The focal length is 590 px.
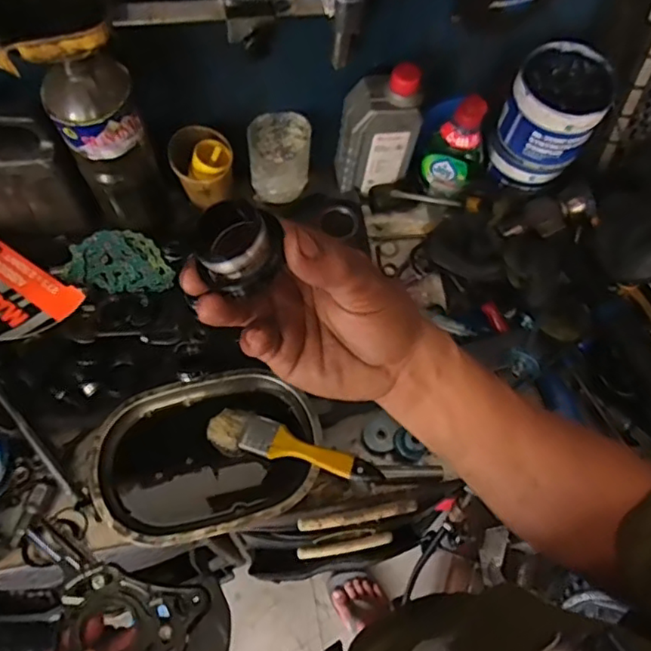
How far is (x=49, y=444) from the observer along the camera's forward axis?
589 millimetres

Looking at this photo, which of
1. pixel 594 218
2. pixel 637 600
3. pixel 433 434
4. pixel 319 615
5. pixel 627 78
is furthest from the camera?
pixel 319 615

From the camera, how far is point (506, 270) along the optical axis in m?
0.656

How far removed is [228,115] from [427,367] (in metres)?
0.465

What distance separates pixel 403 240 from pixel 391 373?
0.408 m

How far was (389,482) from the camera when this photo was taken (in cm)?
59.1

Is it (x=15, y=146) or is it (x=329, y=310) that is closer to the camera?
(x=329, y=310)

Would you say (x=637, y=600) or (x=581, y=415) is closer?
(x=637, y=600)

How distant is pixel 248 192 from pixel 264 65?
0.145m

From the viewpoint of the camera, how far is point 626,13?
1.892 feet

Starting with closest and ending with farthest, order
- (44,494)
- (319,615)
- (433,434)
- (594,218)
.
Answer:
(433,434), (44,494), (594,218), (319,615)

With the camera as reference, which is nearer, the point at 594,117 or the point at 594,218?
the point at 594,117

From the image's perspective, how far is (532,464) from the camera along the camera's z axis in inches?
14.67

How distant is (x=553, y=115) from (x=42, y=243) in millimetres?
576

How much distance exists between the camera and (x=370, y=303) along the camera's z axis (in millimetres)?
306

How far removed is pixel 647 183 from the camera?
657mm

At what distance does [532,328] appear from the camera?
634 millimetres

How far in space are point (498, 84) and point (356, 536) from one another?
63.0 centimetres

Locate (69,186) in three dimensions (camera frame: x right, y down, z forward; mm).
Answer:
(-265, -144, 609)

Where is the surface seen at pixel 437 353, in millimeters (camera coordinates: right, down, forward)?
(67, 17, 354)

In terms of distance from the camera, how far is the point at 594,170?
0.700 meters

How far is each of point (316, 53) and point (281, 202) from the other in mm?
173

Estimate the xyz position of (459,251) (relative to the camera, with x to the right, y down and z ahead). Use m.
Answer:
(0.154, -0.085, 0.678)
